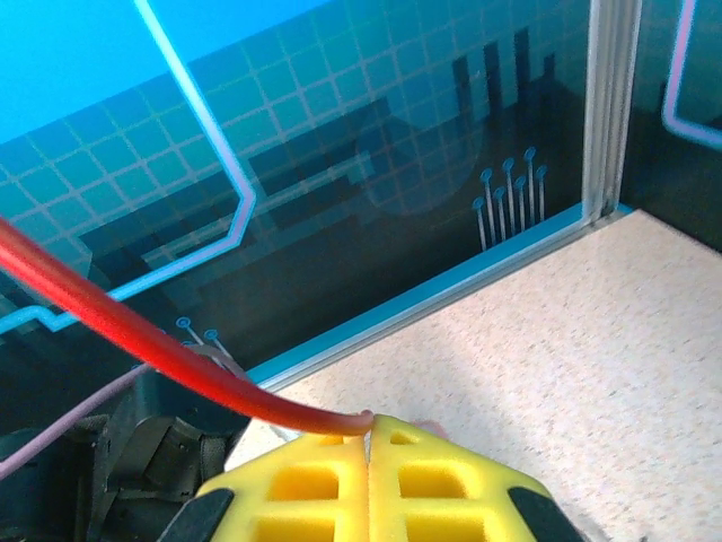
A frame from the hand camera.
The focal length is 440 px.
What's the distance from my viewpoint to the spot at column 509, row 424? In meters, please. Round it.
about 0.49 m
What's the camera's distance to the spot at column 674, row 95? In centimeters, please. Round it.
about 54 cm
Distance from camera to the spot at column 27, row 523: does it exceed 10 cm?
yep
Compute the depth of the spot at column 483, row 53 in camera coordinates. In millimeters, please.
about 524 mm
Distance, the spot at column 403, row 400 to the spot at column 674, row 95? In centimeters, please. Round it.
about 50 cm
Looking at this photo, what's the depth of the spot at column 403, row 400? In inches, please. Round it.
about 22 in
